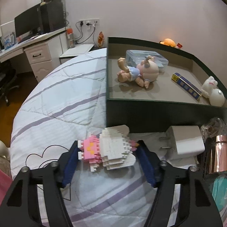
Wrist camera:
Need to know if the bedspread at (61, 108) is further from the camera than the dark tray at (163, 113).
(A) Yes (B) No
(A)
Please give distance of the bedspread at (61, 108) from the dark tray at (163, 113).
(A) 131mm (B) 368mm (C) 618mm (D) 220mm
(A)
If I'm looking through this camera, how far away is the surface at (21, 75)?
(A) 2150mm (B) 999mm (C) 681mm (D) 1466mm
(D)
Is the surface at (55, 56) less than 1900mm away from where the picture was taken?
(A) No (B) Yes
(B)
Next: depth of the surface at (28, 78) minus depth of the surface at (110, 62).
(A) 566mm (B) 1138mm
(B)
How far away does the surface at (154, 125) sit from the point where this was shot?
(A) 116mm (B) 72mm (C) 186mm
(A)
